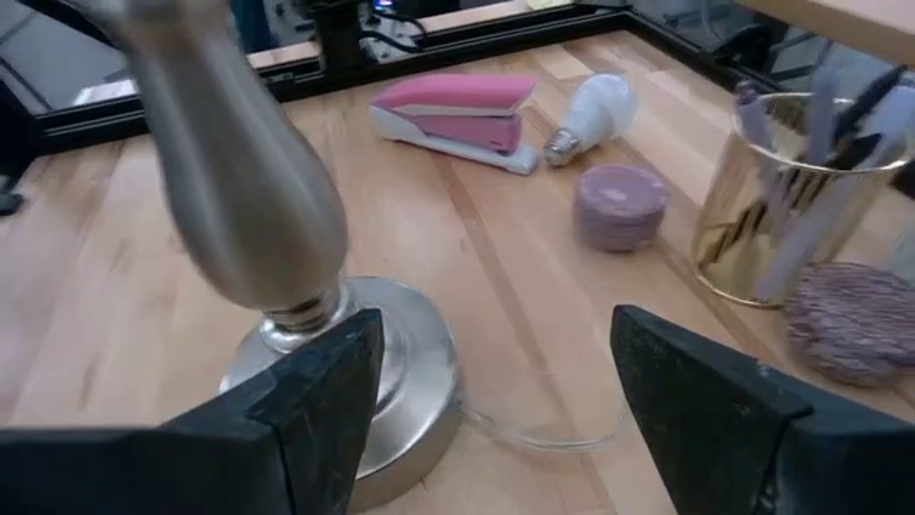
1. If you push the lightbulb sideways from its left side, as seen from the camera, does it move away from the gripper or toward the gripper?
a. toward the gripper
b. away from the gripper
b
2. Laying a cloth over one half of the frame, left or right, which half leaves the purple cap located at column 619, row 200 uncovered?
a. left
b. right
a
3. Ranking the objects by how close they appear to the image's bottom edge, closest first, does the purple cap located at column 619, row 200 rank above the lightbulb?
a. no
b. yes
b
